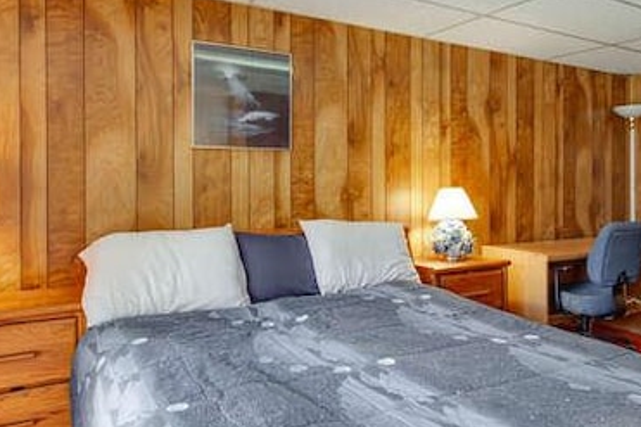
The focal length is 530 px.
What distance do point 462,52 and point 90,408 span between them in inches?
127

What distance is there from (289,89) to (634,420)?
2532 mm

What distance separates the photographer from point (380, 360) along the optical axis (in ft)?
5.67

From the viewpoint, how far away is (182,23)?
2.95 m

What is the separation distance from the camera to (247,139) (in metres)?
3.12

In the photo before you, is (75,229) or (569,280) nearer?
(75,229)

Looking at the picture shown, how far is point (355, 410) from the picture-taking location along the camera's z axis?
1.37 m

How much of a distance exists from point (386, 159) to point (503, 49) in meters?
1.32

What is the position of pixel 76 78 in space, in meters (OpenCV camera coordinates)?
(-1.19, -0.67, 2.75)

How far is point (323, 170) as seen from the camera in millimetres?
3366

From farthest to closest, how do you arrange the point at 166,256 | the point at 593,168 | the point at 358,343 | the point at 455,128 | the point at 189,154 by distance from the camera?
the point at 593,168, the point at 455,128, the point at 189,154, the point at 166,256, the point at 358,343

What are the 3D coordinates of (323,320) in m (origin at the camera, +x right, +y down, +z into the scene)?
(0.02, 0.44, 2.21)

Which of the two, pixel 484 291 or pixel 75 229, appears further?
pixel 484 291

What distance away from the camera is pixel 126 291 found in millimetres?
2340

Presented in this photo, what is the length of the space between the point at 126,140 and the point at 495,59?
2719 mm

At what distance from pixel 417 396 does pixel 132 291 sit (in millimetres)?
1393

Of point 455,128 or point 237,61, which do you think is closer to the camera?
point 237,61

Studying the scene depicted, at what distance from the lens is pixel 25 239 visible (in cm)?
269

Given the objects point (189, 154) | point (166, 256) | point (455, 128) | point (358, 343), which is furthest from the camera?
point (455, 128)

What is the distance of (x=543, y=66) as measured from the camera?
13.9 feet

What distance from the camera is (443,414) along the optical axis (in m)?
1.33

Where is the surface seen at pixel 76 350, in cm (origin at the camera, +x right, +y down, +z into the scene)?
(-97, 55, 229)

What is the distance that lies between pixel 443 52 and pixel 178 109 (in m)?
1.92
